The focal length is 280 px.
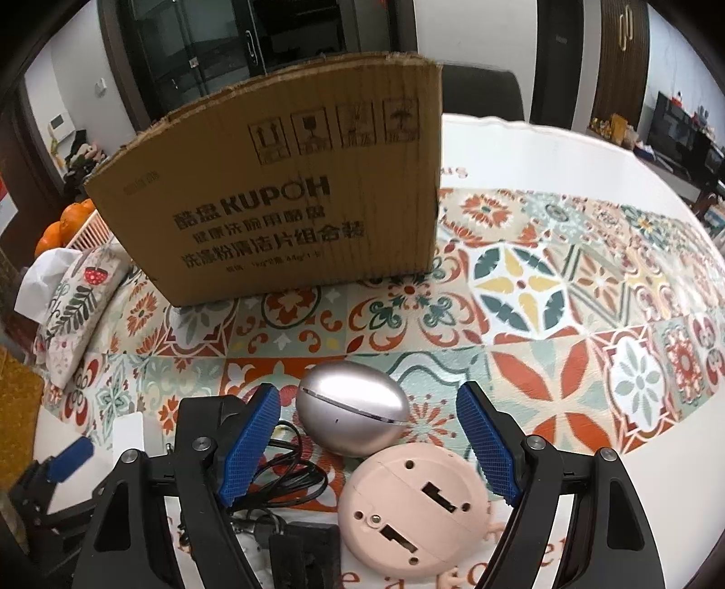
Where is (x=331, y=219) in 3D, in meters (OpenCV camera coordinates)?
(-0.021, -0.054, 0.156)

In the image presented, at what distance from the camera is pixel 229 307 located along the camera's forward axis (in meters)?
0.214

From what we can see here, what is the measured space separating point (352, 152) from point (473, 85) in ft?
2.178

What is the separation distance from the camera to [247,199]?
0.137m

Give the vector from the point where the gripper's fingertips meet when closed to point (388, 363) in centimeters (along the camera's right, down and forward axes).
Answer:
(1.2, -0.5, 4.4)

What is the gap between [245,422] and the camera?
84mm

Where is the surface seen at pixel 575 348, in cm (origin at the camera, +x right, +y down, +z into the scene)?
(15.0, 2.6, 15.9)

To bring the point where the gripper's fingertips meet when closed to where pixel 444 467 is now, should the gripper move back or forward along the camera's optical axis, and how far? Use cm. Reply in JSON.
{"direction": "back", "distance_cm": 2.3}

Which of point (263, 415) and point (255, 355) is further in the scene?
point (255, 355)

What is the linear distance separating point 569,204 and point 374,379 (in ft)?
1.011

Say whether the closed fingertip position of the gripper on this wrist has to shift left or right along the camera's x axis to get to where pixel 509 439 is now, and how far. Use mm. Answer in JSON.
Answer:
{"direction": "right", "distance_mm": 44}

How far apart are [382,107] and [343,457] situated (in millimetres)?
181

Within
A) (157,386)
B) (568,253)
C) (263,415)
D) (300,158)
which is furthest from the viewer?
(568,253)

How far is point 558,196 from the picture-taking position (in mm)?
260

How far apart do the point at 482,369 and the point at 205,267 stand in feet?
0.663

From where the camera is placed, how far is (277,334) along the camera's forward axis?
0.194 meters

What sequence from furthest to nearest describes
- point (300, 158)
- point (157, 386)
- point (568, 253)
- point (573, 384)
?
point (568, 253) > point (157, 386) > point (573, 384) > point (300, 158)

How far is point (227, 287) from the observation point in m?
0.199

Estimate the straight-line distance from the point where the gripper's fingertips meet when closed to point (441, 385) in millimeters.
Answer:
55

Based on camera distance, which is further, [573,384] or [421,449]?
[573,384]

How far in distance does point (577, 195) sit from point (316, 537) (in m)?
0.426

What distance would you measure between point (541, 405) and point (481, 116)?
2.260 ft

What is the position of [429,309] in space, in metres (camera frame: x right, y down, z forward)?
(0.044, -0.002, 0.193)

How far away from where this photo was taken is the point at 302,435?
15.2cm

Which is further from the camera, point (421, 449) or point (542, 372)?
point (542, 372)

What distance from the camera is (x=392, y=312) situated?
7.60 inches

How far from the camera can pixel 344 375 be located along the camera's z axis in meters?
0.144
